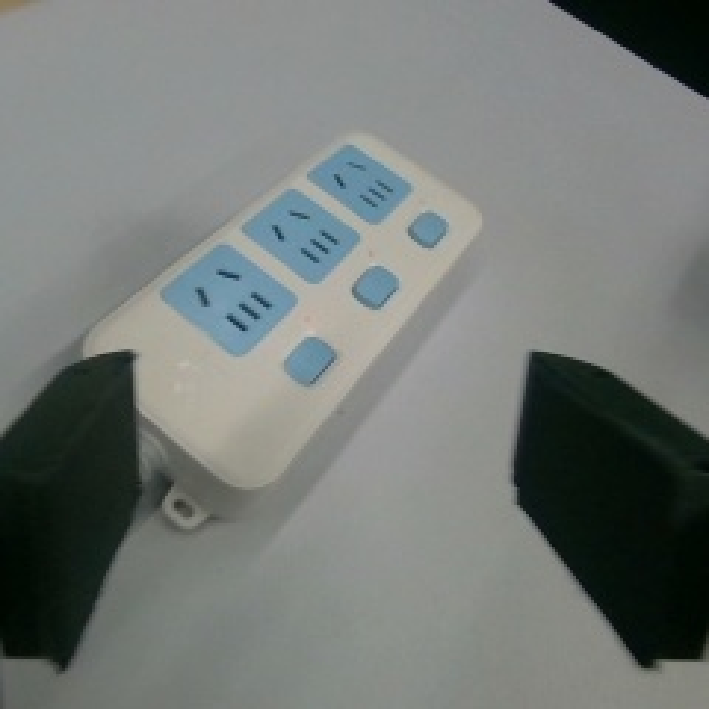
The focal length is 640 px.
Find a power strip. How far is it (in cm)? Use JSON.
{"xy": [261, 329], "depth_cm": 20.6}
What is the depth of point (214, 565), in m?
0.193
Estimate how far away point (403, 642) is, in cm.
19.4
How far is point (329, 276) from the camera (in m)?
0.225
